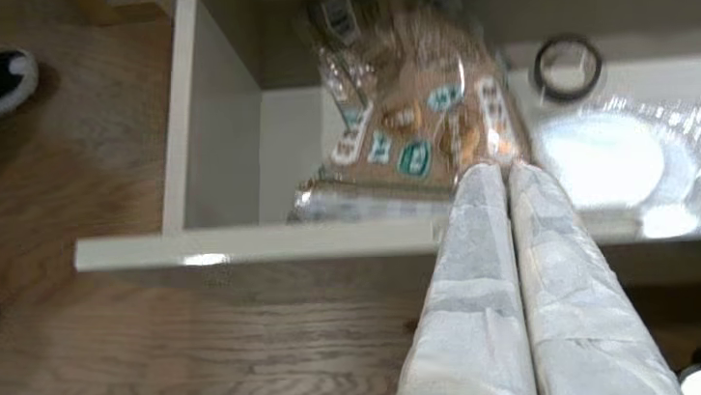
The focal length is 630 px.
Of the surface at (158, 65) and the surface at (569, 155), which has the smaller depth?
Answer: the surface at (569, 155)
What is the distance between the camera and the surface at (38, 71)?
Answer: approximately 121.7 cm
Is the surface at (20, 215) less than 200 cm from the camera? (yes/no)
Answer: yes
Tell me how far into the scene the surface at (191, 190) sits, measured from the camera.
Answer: approximately 48.8 cm
